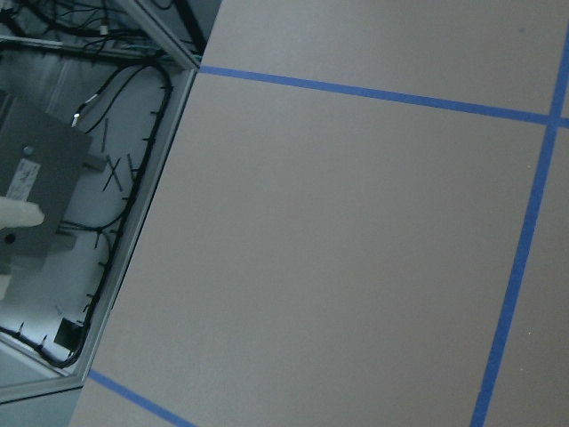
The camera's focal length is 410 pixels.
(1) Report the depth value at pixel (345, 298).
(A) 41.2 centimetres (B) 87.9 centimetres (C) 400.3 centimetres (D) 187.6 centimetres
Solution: A
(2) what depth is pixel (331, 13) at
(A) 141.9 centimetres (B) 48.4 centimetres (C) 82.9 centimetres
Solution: B
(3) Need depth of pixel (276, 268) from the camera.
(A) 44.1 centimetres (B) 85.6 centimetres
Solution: A
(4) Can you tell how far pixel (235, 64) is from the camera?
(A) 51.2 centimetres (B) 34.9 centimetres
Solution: A
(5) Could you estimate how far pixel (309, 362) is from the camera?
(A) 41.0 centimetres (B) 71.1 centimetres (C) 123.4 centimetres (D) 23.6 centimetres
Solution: A
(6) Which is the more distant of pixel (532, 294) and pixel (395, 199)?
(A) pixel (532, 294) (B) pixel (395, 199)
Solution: B
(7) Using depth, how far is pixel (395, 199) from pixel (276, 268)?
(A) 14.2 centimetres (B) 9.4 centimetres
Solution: A
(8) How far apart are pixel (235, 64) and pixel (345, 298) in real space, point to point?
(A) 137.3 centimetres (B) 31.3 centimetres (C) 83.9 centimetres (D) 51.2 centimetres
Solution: B
